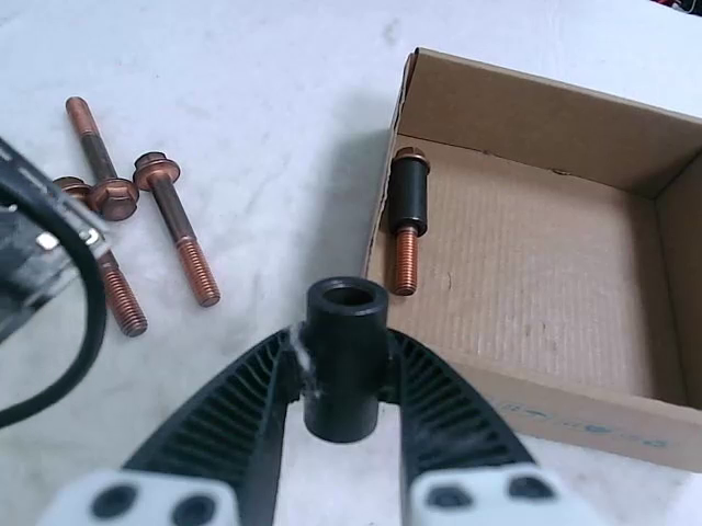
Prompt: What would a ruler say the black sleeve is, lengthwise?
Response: I'd put the black sleeve at 4.1 cm.

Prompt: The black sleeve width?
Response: Something like 2.2 cm.

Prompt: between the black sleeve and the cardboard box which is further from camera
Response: The more distant is the cardboard box.

